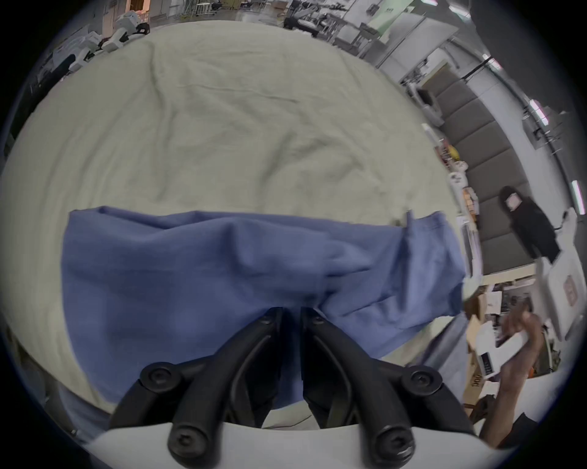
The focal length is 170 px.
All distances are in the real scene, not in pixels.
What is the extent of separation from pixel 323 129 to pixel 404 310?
23.1cm

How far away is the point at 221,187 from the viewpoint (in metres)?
0.126

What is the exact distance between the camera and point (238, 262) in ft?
0.365

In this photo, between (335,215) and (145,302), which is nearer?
(145,302)

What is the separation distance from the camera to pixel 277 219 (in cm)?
13.6

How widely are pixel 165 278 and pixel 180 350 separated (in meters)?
0.052

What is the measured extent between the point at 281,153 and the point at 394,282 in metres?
0.173

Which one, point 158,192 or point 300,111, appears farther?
point 300,111

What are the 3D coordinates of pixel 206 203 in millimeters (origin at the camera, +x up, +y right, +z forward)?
(24, -65, 119)

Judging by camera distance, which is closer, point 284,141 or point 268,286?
point 268,286

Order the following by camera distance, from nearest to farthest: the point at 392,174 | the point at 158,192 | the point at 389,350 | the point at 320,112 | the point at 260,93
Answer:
the point at 158,192 < the point at 389,350 < the point at 260,93 < the point at 320,112 < the point at 392,174

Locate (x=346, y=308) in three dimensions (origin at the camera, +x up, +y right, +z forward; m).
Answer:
(-0.063, 0.045, 0.135)

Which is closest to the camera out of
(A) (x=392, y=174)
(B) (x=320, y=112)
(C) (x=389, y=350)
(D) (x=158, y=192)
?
(D) (x=158, y=192)

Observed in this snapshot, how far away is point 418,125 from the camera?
1.349 feet

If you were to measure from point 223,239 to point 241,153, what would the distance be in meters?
0.082

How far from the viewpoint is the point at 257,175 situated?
14.1 cm

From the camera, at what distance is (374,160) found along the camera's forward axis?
218mm

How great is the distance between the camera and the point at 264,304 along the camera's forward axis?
0.117 metres

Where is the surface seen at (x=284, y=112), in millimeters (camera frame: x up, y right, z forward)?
(148, -11, 176)

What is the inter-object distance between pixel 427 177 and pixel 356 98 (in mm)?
229

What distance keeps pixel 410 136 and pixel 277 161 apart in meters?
0.406

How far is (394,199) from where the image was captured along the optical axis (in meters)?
0.211

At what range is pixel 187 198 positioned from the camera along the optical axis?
4.49 inches
